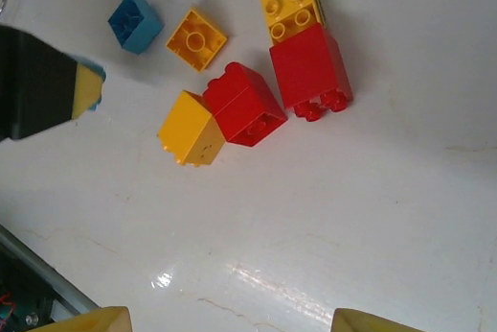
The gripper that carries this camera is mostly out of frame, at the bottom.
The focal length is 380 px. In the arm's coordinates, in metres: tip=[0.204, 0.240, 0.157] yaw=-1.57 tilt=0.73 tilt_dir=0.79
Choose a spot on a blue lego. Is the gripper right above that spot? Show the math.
Blue lego: at (135, 22)
Going straight down, the gripper lands at: (366, 256)
Error right in the picture: about -0.176 m
Error up in the picture: about 0.175 m
Picture right, in the arm's axes = (cos(yaw), sin(yaw)) = (cos(-1.57), sin(-1.57)) = (0.001, -1.000)
Picture up, in the arm's axes = (-sin(yaw), cos(yaw)) = (1.000, 0.001)
Move = error right * picture right + error up * picture up = -0.176 * (0.001, -1.000) + 0.175 * (1.000, 0.001) = (0.175, 0.176) m
New position = tip + move = (0.204, 0.240) + (0.175, 0.176) = (0.379, 0.416) m
Distance to move = sqrt(0.175^2 + 0.176^2) = 0.248 m
Lined up (within 0.02 m)? 0.248 >= 0.02, so no
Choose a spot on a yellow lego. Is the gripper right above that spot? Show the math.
Yellow lego: at (191, 133)
Going straight down, the gripper lands at: (366, 256)
Error right in the picture: about -0.104 m
Error up in the picture: about 0.075 m
Picture right, in the arm's axes = (cos(yaw), sin(yaw)) = (cos(-1.57), sin(-1.57)) = (0.001, -1.000)
Picture up, in the arm's axes = (-sin(yaw), cos(yaw)) = (1.000, 0.001)
Move = error right * picture right + error up * picture up = -0.104 * (0.001, -1.000) + 0.075 * (1.000, 0.001) = (0.075, 0.104) m
New position = tip + move = (0.204, 0.240) + (0.075, 0.104) = (0.279, 0.344) m
Distance to move = sqrt(0.075^2 + 0.104^2) = 0.128 m
Lined up (within 0.02 m)? 0.128 >= 0.02, so no
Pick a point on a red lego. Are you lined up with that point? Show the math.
Red lego: at (307, 61)
Going straight down, the gripper lands at: (366, 256)
Error right in the picture: about -0.023 m
Error up in the picture: about 0.107 m
Picture right, in the arm's axes = (cos(yaw), sin(yaw)) = (cos(-1.57), sin(-1.57)) = (0.001, -1.000)
Picture up, in the arm's axes = (-sin(yaw), cos(yaw)) = (1.000, 0.001)
Move = error right * picture right + error up * picture up = -0.023 * (0.001, -1.000) + 0.107 * (1.000, 0.001) = (0.107, 0.023) m
New position = tip + move = (0.204, 0.240) + (0.107, 0.023) = (0.311, 0.263) m
Distance to move = sqrt(0.107^2 + 0.023^2) = 0.109 m
Lined up (within 0.02 m)? 0.109 >= 0.02, so no
